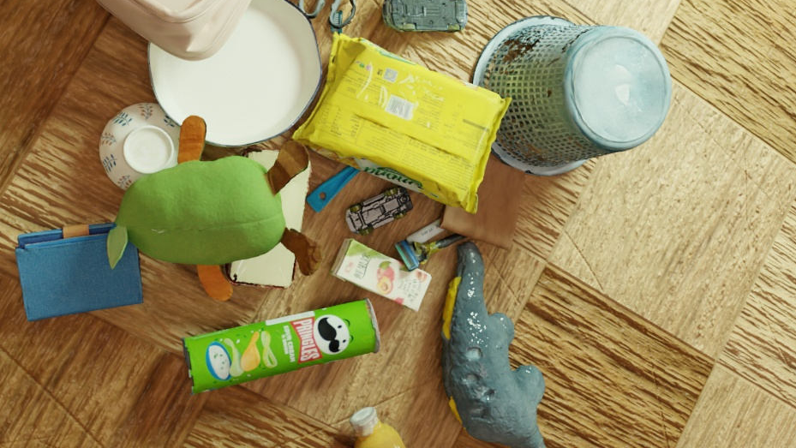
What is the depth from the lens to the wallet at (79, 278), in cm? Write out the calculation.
Edges: (19, 278), (138, 258)
Real span across the view ~ 14.3 cm
Span in the image = sqrt((138 - 19)**2 + (278 - 258)**2) = 121 px
Focal length ~ 790 px
Depth = focal length * real span / span in the image = 790 * 14.3 / 121 = 93.4 cm
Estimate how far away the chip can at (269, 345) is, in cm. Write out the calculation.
Edges: (188, 367), (378, 326)
Real span across the view ~ 24.2 cm
Span in the image = sqrt((378 - 188)**2 + (367 - 326)**2) = 194 px
Depth = focal length * real span / span in the image = 790 * 24.2 / 194 = 98.5 cm
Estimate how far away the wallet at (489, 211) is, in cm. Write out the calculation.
Edges: (499, 160), (473, 240)
Real span across the view ~ 11.3 cm
Span in the image = sqrt((499 - 473)**2 + (240 - 160)**2) = 84 px
Depth = focal length * real span / span in the image = 790 * 11.3 / 84 = 106.3 cm
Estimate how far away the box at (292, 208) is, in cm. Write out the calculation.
Edges: (276, 150), (253, 285)
Real span across the view ~ 16.8 cm
Span in the image = sqrt((276 - 253)**2 + (285 - 150)**2) = 137 px
Depth = focal length * real span / span in the image = 790 * 16.8 / 137 = 96.9 cm
